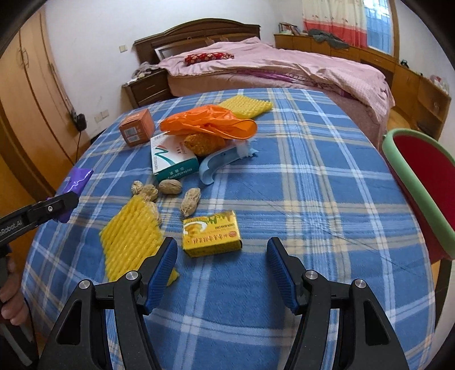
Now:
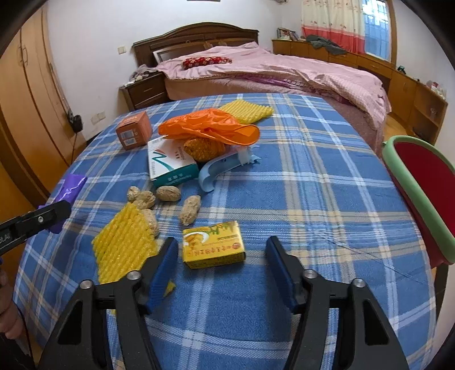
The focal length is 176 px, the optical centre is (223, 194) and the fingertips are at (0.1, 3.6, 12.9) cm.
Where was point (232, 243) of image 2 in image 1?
[229, 232]
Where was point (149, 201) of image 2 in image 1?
[152, 194]
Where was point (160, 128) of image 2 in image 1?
[161, 125]
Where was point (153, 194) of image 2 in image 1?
[155, 188]
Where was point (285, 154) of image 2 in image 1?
[284, 147]
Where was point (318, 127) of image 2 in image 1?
[317, 120]
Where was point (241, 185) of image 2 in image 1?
[239, 178]
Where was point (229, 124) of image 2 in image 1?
[227, 119]
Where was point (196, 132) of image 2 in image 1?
[195, 127]
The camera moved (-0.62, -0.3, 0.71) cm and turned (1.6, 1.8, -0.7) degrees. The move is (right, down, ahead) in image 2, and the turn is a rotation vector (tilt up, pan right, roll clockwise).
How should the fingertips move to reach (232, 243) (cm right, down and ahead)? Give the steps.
Match in image 1: (229, 232)
Lens distortion: small
With the camera's turn undone = (229, 232) rotated by (-1.6, -1.8, 0.7) degrees = (223, 237)
Shift in x = 223 − 232 = -9 px, too small to triangulate
Estimated depth ≈ 11.3 cm
Right of the camera = (x − centre x) × depth ÷ focal length = (232 − 223) × 11.3 ÷ 176 = 0.6 cm
Down from the camera = (y − centre y) × depth ÷ focal length = (243 − 194) × 11.3 ÷ 176 = 3.1 cm
From the fingertips = (right, down, depth) − fingertips = (0.6, 3.1, 11.3) − (0.1, 3.6, 12.9) = (0.5, -0.5, -1.6) cm
Between the fingers? yes
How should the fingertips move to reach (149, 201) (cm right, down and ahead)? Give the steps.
Match in image 1: (152, 194)
Lens distortion: small
With the camera's turn undone = (152, 194) rotated by (-1.6, -1.8, 0.7) degrees = (145, 198)
Shift in x = 145 − 149 = -4 px, too small to triangulate
Estimated depth ≈ 15.9 cm
Right of the camera ≈ -7.2 cm
Down from the camera ≈ 0.6 cm
From the fingertips = (right, down, depth) − fingertips = (-7.2, 0.6, 15.9) − (0.1, 3.6, 12.9) = (-7.3, -3.0, 3.0) cm
Between the fingers? no
